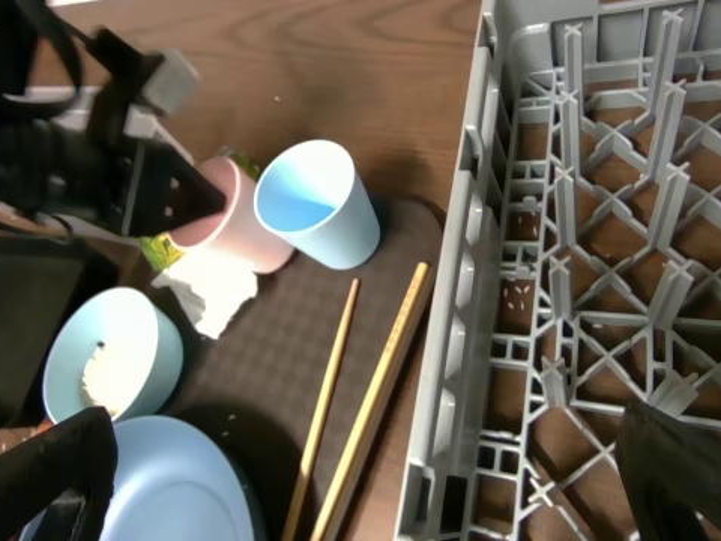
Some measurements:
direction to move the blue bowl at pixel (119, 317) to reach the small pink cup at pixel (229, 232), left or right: right
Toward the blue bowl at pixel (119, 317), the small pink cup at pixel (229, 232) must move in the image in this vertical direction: down.
